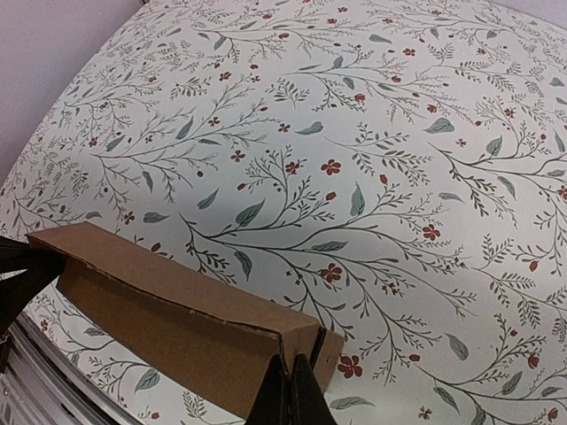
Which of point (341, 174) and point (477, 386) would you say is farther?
point (341, 174)

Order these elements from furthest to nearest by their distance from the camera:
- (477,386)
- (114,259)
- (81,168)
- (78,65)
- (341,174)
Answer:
(78,65) → (81,168) → (341,174) → (477,386) → (114,259)

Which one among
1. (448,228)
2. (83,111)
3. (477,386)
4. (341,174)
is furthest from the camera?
(83,111)

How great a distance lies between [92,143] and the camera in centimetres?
35.9

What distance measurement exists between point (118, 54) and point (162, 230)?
42.4cm

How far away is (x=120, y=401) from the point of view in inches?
8.22

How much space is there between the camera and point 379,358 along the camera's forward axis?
195mm

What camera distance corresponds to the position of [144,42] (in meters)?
0.458

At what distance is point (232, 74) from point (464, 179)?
0.963 ft

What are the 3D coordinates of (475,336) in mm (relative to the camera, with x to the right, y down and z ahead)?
(145, 96, 184)

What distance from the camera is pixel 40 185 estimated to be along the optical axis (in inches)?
13.96

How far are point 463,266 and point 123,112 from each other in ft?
1.458

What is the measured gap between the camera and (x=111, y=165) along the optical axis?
331 millimetres

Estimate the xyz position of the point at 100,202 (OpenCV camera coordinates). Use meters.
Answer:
(-0.216, -0.010, 0.309)

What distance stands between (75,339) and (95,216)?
5.53 inches

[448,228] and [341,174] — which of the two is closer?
[448,228]

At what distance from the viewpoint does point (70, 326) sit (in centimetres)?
24.9

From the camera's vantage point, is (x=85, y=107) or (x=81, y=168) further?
(x=85, y=107)

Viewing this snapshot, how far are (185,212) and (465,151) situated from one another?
27.5cm

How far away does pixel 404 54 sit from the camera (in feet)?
1.045

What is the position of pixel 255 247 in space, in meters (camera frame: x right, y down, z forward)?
(-0.024, 0.031, 0.250)

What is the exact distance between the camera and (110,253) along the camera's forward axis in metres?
0.152

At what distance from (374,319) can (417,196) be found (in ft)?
0.360
